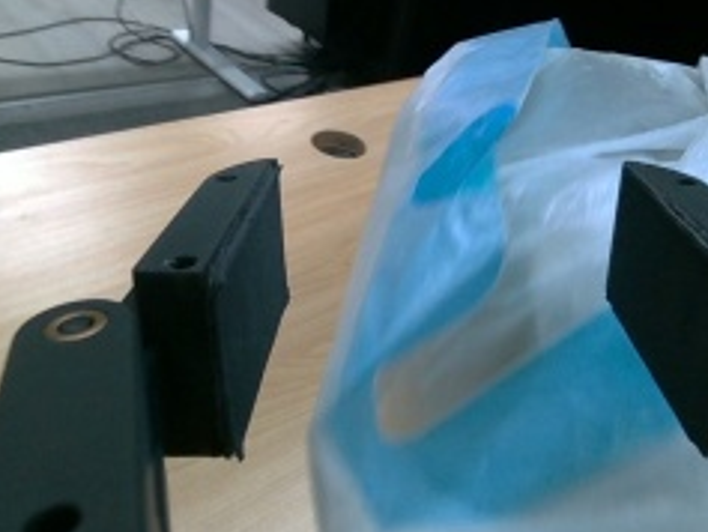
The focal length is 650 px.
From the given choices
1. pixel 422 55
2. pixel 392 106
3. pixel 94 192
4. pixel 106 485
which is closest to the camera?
pixel 106 485

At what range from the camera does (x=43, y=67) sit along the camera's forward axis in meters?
1.864

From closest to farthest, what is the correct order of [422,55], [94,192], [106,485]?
[106,485] → [94,192] → [422,55]

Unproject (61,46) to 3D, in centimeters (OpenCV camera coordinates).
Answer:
(-86.9, -65.8, 197.7)

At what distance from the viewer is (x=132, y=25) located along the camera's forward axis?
85.36 inches

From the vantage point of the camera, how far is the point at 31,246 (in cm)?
40.4

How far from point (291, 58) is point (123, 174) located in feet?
6.010

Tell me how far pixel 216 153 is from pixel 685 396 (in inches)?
18.65

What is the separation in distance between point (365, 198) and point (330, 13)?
58.78 inches

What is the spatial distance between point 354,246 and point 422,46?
1.360 m

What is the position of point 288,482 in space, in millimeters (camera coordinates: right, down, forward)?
(-30, 101, 312)

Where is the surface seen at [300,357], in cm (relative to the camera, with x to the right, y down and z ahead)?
(-2.9, 5.1, 37.3)

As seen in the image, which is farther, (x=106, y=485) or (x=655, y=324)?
(x=655, y=324)

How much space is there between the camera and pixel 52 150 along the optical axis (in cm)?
48.7

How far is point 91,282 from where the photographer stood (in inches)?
15.38

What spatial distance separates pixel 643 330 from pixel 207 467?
0.833ft

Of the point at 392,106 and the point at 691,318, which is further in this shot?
the point at 392,106

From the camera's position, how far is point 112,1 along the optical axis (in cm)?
230.5

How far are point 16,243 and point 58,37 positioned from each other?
1.887 metres

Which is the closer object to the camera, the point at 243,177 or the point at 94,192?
the point at 243,177

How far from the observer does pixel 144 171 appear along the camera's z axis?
48.6 cm

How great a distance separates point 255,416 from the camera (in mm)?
337

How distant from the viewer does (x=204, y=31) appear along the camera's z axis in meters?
2.055
